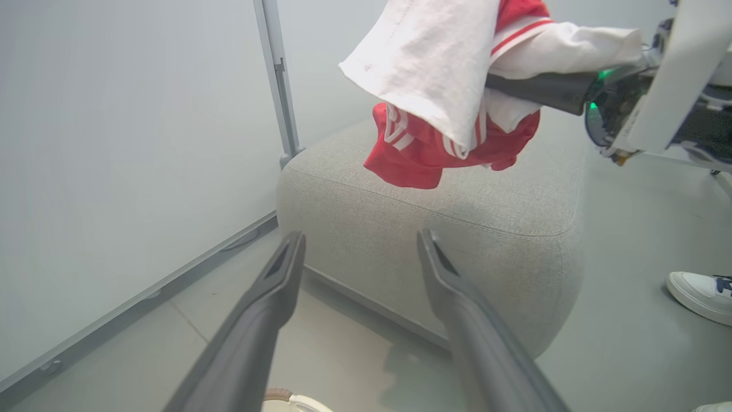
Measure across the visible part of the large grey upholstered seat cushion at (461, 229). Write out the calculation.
Actual span ≈ 50.5 cm
Edges: (280, 223), (579, 234)
Span in the image = √((579 − 280)² + (234 − 223)²) = 299 px
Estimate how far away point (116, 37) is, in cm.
45.6
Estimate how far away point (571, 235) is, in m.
0.33
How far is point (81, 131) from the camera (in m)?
0.45
